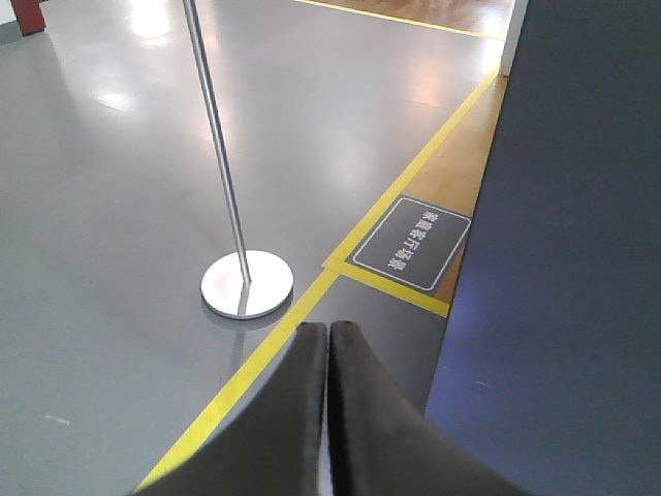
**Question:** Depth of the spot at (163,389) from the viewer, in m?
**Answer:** Looks like 1.32 meters.

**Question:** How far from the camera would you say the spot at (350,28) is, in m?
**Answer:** The camera is 3.46 meters from the spot at (350,28).

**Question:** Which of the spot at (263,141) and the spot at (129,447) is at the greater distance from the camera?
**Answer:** That's the spot at (263,141).

